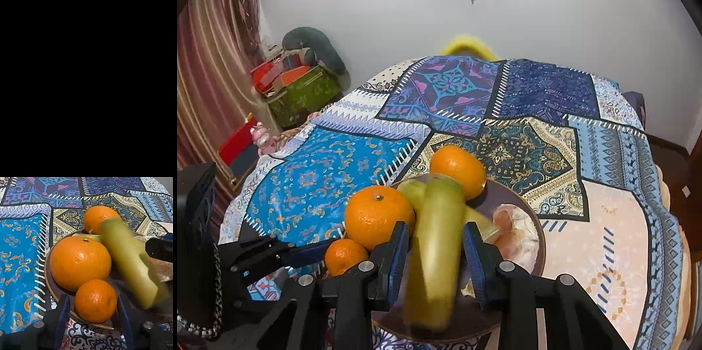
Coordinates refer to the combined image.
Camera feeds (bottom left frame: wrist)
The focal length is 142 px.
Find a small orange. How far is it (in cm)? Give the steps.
Position in the image: (95, 301)
Endpoints: (78, 288), (113, 314)
Apparent span = √((113 − 78)² + (314 − 288)²) = 44 px
True span ≈ 3.4 cm
Distance from the camera = focal length × true span ÷ apparent span = 142 × 3.4 ÷ 44 = 11.0 cm
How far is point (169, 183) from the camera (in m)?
1.43
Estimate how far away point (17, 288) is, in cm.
14.1
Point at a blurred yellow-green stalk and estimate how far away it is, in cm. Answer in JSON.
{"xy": [128, 263], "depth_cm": 13.9}
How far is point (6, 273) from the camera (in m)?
0.15
